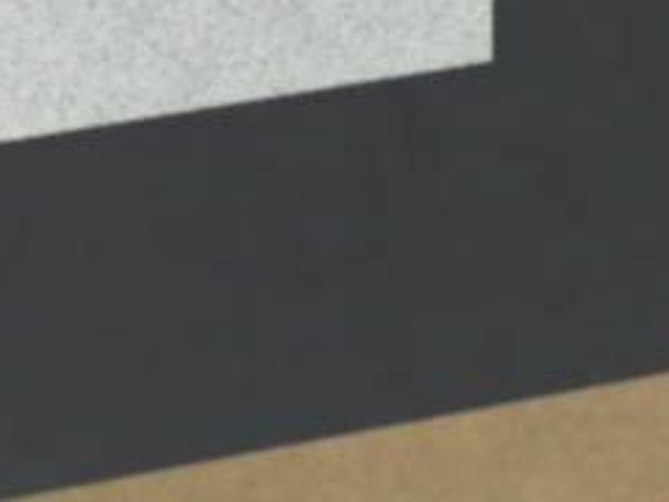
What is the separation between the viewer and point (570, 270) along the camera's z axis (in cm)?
47.0

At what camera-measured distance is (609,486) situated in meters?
2.516

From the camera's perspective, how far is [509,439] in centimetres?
219.1

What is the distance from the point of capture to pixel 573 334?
0.520 meters

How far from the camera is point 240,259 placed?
0.436 meters

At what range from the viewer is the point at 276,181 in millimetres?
397

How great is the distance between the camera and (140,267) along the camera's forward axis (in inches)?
17.06

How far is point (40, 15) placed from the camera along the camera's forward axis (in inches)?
12.75

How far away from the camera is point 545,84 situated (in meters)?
0.368
